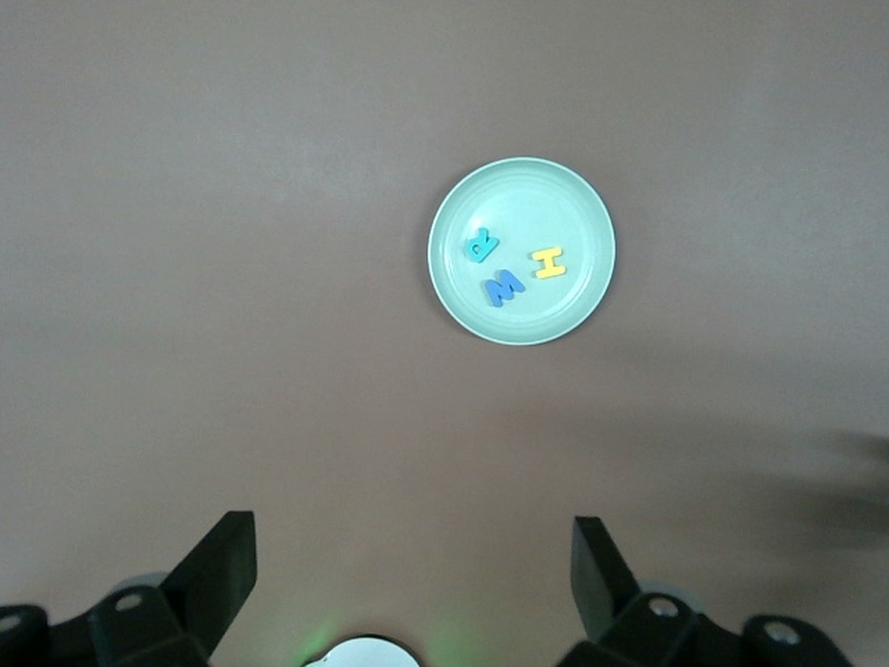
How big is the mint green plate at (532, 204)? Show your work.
True span ~ 19.9 cm
Edge pixels: (521, 157), (521, 343)
Apparent span = 343 - 157 = 186 px
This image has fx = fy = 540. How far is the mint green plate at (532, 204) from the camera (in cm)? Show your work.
Depth = focal length * true span / apparent span = 540 * 19.9 / 186 = 57.8 cm
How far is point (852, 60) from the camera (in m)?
0.550
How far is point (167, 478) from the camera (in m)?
0.678
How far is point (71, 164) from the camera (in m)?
0.612
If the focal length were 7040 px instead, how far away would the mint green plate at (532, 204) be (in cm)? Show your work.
Depth = focal length * true span / apparent span = 7040 * 19.9 / 186 = 753.2 cm
